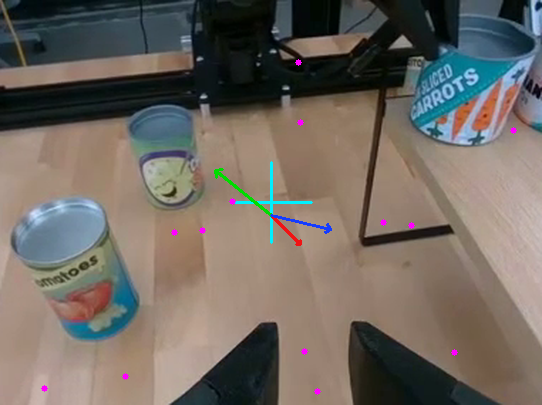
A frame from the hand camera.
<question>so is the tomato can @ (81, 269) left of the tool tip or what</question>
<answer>yes</answer>
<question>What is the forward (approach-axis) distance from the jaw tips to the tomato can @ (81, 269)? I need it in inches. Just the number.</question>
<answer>8.2</answer>
